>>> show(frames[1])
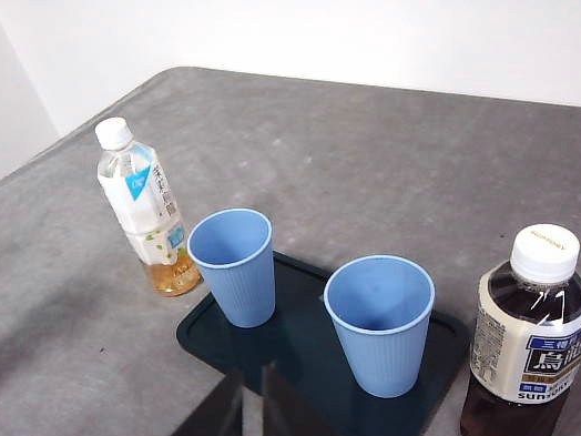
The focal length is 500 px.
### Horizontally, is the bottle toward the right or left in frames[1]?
left

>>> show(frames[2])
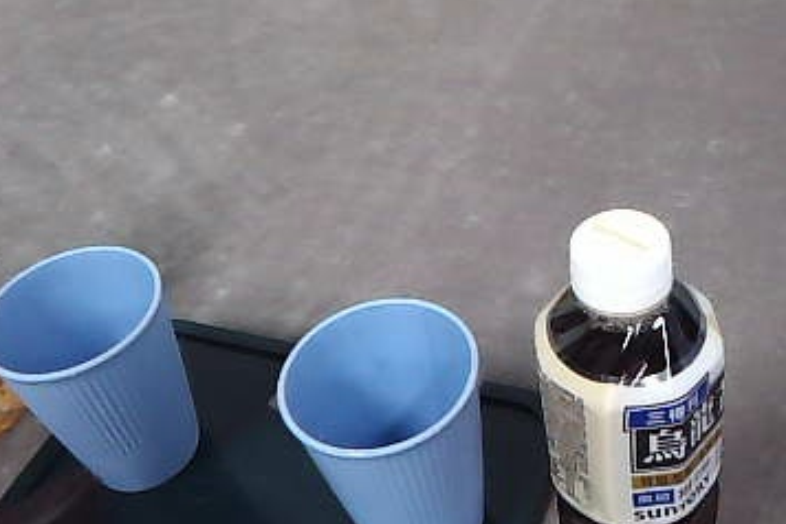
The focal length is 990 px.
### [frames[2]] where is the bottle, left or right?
right

